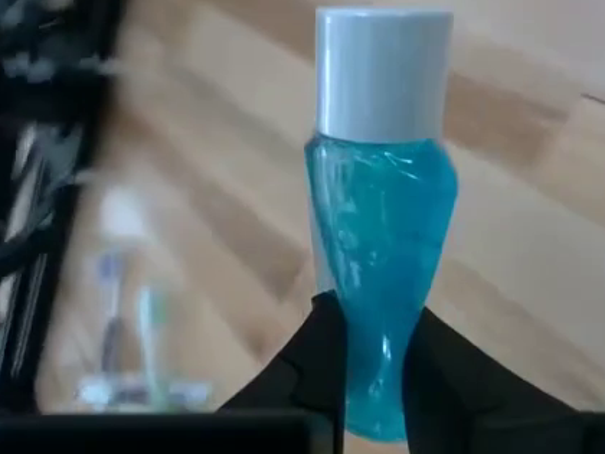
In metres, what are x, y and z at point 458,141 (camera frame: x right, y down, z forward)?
(0.069, -0.037, 0.202)

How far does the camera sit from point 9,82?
399mm

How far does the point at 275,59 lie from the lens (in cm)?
28.2

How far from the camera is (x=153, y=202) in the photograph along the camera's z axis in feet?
1.256

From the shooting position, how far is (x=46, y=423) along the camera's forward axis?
36mm

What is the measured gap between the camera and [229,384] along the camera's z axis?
0.317m

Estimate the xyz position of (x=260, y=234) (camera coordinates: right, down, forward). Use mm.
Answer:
(-26, 5, 293)

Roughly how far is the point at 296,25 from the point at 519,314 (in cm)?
19.6

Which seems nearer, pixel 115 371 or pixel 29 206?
pixel 115 371

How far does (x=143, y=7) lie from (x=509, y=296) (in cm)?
35.8

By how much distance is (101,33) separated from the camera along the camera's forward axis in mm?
417

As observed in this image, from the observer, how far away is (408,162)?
0.083 m

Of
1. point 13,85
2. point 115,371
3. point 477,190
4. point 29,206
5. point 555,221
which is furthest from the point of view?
point 29,206

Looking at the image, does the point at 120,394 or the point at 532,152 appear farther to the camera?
the point at 120,394

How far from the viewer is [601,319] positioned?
16.4 cm

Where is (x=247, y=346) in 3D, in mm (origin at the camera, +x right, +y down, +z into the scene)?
(-35, 77, 303)

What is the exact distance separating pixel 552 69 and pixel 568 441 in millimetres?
174

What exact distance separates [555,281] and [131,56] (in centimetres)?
37.0

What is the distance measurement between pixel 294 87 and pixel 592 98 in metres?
0.156

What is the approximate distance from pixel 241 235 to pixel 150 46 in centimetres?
18.6

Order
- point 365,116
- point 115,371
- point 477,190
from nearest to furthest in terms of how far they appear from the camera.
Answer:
point 365,116, point 477,190, point 115,371

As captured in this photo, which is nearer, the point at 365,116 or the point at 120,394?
the point at 365,116

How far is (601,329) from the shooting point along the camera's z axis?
0.538ft
